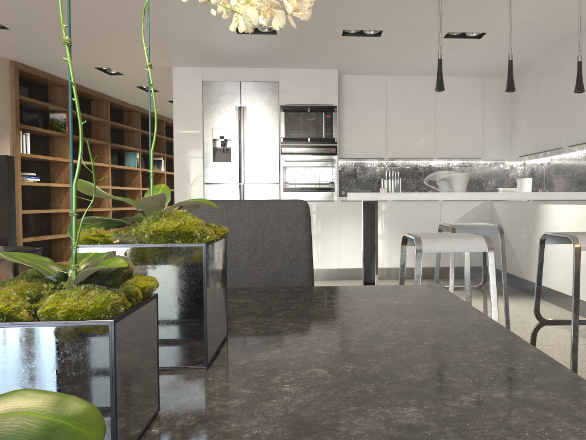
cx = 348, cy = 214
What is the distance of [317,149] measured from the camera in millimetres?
5940

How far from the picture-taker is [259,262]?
141 centimetres

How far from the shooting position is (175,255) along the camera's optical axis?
0.59 m

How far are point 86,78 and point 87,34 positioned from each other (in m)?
1.86

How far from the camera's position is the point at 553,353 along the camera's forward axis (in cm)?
313

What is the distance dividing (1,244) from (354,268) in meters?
3.63

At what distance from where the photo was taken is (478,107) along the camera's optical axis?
6.32 meters

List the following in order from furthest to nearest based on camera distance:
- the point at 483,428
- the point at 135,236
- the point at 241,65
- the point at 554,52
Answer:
1. the point at 241,65
2. the point at 554,52
3. the point at 135,236
4. the point at 483,428

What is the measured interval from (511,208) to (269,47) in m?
3.05

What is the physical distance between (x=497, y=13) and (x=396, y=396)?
426 centimetres

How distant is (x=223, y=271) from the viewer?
0.72 meters

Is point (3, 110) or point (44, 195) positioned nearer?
point (3, 110)

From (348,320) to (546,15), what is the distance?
4.18 metres

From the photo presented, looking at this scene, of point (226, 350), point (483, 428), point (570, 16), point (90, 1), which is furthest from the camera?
point (570, 16)

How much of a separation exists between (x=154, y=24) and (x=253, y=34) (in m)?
0.86

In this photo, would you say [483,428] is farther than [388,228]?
No

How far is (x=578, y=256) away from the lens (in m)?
2.21

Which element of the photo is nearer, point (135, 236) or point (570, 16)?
point (135, 236)

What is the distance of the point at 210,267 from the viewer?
0.62 meters

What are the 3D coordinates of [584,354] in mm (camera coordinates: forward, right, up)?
(3121, 1463, -863)

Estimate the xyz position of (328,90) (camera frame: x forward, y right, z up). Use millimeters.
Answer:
(5919, -236, 1465)

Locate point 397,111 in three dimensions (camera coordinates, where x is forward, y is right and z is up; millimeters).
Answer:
(6239, 609, 1282)

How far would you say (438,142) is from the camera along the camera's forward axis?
6.29 meters
